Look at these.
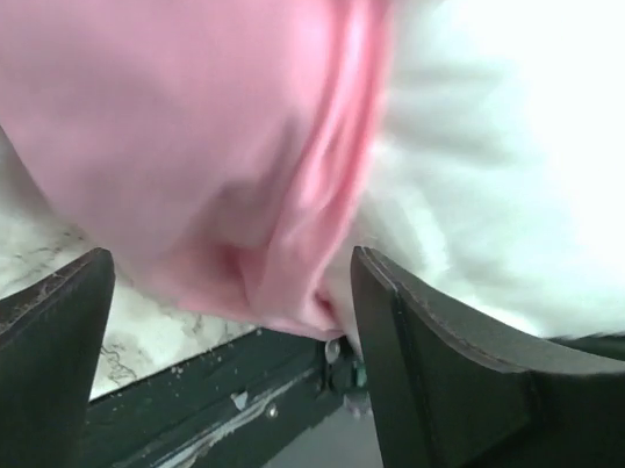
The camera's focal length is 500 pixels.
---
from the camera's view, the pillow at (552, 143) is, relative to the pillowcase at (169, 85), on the right.
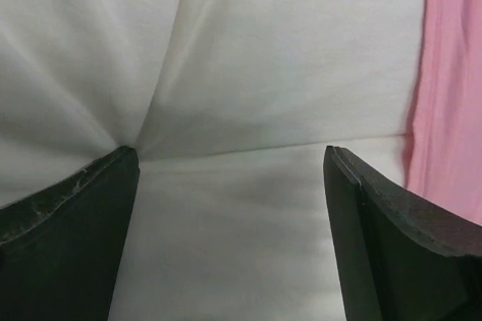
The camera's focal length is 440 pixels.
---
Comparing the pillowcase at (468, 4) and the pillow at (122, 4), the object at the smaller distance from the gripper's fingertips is the pillow.
